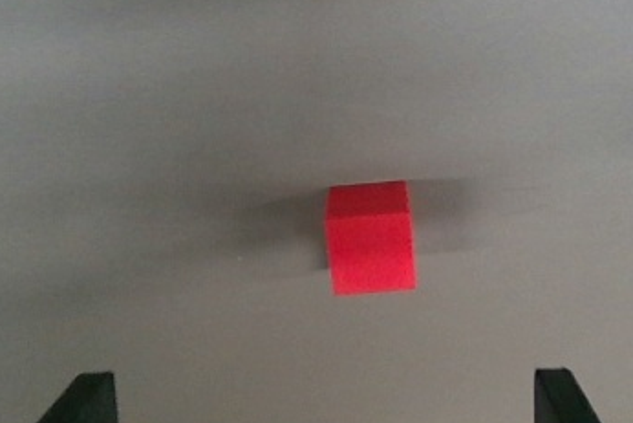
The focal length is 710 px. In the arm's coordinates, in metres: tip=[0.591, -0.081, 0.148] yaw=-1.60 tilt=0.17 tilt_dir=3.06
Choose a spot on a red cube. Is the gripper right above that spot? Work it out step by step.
Red cube: pixel (366, 216)
Spot straight below the gripper: (348, 158)
Error right in the image ≈ 0.008 m
Error up in the image ≈ -0.015 m
Image right, in the arm's axes = (cos(yaw), sin(yaw)) = (cos(-1.60), sin(-1.60)) = (-0.029, -1.000)
Image up, in the arm's axes = (-sin(yaw), cos(yaw)) = (1.000, -0.029)
Move = error right * image right + error up * image up = 0.008 * (-0.029, -1.000) + (-0.015) * (1.000, -0.029) = (-0.015, -0.008) m
Target = tip + move = (0.591, -0.081) + (-0.015, -0.008) = (0.576, -0.089) m
Length of the move = sqrt((-0.015)^2 + (-0.008)^2) = 0.017 m
Lined up (within 0.02 m)? 0.017 < 0.02, so yes
